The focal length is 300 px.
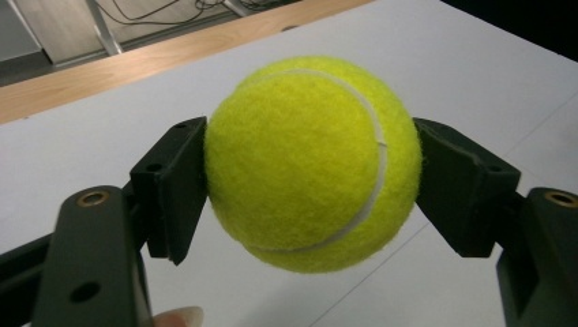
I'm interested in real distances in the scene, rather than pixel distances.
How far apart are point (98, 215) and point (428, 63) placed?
0.410 m

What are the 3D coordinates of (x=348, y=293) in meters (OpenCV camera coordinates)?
(0.040, 0.087, 0.196)

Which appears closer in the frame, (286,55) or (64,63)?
(286,55)

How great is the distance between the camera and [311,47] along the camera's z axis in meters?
0.389

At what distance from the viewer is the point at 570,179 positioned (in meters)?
0.270

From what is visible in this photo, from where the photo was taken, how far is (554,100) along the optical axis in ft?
1.130

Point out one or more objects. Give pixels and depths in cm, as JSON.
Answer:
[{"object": "ball", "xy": [311, 161], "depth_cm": 7.9}]

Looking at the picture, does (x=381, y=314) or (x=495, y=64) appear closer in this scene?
(x=381, y=314)

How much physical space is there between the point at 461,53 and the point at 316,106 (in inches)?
16.24

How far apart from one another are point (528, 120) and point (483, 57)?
4.81 inches

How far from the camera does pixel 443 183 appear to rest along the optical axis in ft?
0.296

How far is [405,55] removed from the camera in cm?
38.9

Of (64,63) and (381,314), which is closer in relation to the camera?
(381,314)

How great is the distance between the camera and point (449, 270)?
0.210 metres

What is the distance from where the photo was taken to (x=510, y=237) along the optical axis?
0.243 ft

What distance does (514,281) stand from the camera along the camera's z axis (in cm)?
6.9

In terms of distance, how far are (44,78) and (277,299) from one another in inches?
15.20

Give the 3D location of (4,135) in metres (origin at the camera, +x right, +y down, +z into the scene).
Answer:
(-0.262, -0.026, 0.271)
